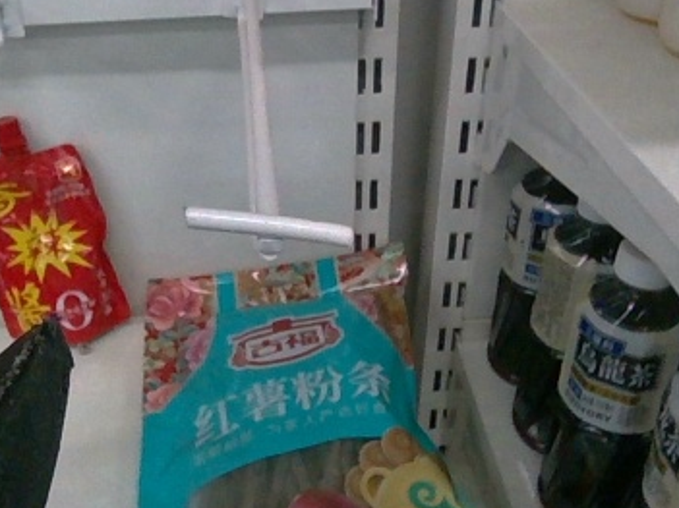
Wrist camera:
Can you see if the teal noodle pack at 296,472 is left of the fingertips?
Yes.

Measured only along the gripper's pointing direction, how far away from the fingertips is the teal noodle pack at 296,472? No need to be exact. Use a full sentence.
The along-axis distance from the fingertips to the teal noodle pack at 296,472 works out to 21 cm.

